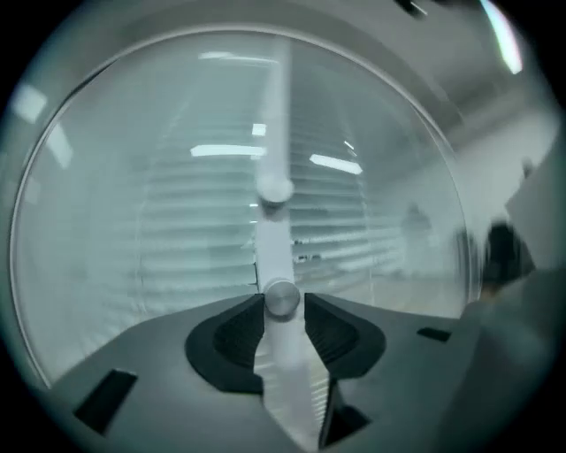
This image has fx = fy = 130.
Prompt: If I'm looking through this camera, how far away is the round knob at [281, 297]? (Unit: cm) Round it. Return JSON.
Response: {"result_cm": 11}

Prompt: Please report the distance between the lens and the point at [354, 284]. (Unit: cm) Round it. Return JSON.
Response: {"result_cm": 18}

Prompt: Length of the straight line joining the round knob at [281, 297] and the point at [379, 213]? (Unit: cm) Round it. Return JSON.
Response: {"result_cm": 23}

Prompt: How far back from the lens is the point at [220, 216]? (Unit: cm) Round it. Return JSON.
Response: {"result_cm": 15}

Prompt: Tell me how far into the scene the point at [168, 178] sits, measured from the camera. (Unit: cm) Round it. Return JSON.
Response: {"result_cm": 15}

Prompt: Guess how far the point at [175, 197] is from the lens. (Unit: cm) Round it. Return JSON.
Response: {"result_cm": 14}

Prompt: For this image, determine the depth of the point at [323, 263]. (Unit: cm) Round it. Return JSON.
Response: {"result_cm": 17}

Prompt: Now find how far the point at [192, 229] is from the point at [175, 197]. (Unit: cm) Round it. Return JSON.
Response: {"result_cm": 5}

